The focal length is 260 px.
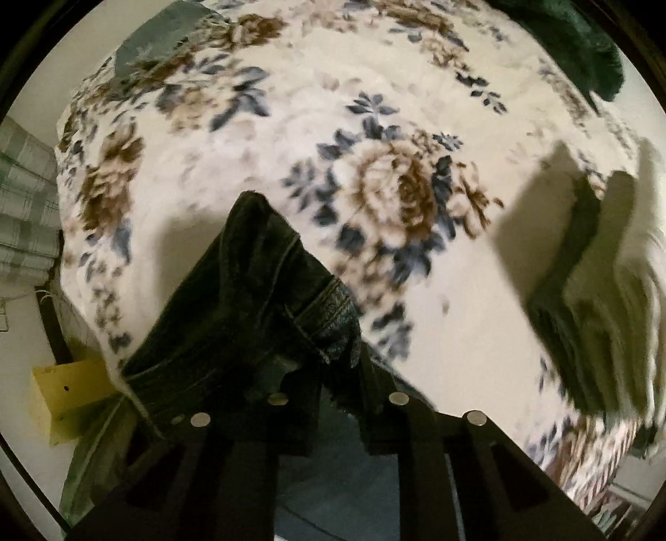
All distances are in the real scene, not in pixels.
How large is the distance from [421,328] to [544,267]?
167mm

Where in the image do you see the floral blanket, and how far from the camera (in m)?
(375,125), 0.219 m

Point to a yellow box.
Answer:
[67, 395]

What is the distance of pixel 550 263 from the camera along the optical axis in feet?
0.689

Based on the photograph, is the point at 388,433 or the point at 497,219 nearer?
the point at 388,433

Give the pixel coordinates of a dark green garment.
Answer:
(583,54)

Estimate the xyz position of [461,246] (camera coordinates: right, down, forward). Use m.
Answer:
(0.115, -0.032, 0.210)

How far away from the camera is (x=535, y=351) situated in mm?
197

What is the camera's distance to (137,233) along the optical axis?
212mm

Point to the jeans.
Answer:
[250,316]

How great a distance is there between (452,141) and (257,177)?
0.204 metres

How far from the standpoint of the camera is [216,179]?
0.217 meters

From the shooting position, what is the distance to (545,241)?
0.698ft

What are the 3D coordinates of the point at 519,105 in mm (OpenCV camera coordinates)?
(285, -272, 242)

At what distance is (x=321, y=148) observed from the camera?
0.219 m

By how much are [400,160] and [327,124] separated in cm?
7.9

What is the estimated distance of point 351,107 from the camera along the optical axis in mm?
219

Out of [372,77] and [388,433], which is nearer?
[388,433]

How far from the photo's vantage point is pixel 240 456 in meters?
0.051

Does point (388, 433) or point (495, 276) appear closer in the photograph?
point (388, 433)

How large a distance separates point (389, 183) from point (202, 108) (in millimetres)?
228
